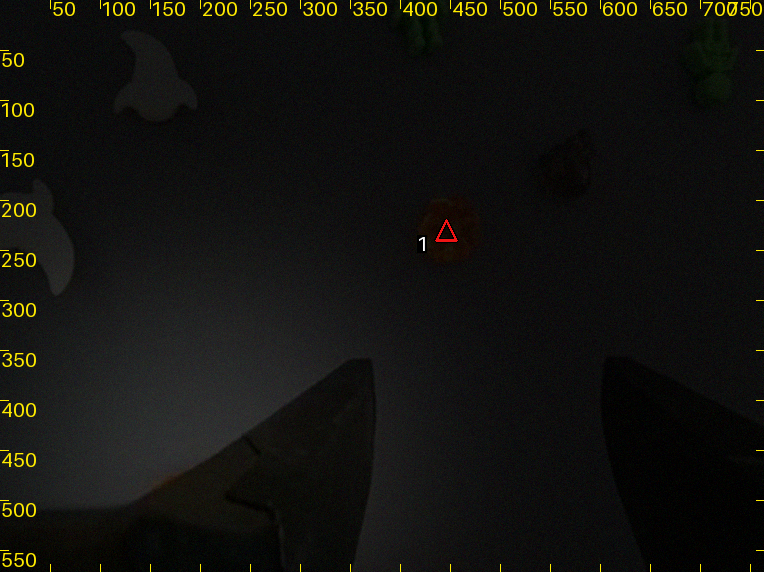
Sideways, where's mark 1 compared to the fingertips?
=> Left by 0.3 centimeters.
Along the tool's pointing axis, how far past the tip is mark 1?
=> 11.3 centimeters.
